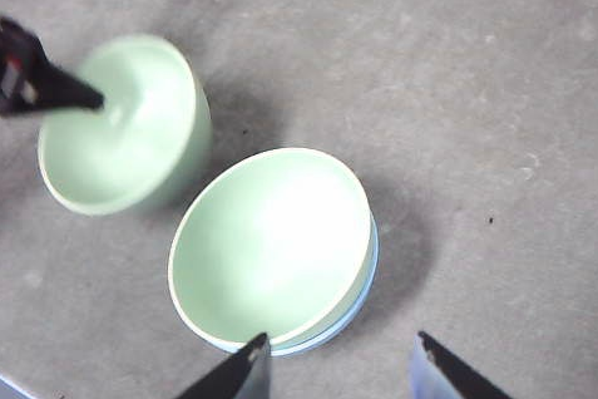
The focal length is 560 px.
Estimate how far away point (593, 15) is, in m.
0.461
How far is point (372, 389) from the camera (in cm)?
36.7
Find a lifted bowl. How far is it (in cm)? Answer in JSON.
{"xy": [122, 127], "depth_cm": 47.0}
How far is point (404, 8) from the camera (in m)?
0.502
